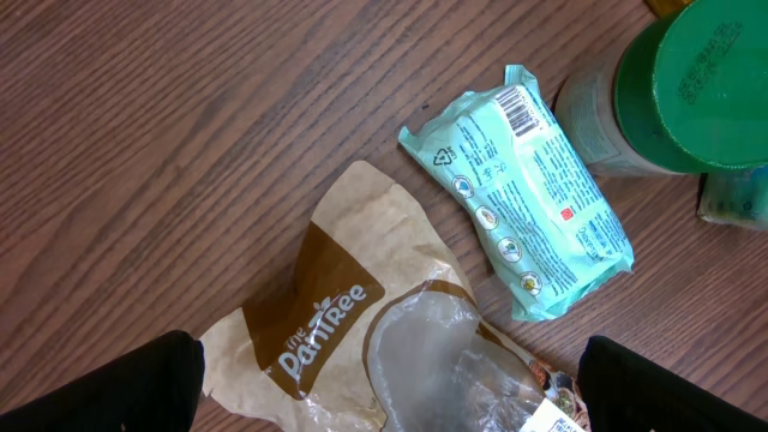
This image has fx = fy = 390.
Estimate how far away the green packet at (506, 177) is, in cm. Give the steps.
Physical span ≈ 12.3 cm
Edges: (460, 97), (578, 299)
Span in pixels = √((578 − 460)² + (299 − 97)²) = 234 px
Depth = focal length × physical span / span in pixels = 390 × 12.3 / 234 = 20.5 cm
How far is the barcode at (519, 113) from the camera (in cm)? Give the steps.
Physical span ≈ 2.4 cm
Edges: (507, 90), (528, 131)
Span in pixels = √((528 − 507)² + (131 − 90)²) = 46 px
Depth = focal length × physical span / span in pixels = 390 × 2.4 / 46 = 20.3 cm
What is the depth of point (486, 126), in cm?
19.9
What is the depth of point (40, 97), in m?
0.218
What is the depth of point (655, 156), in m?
0.156
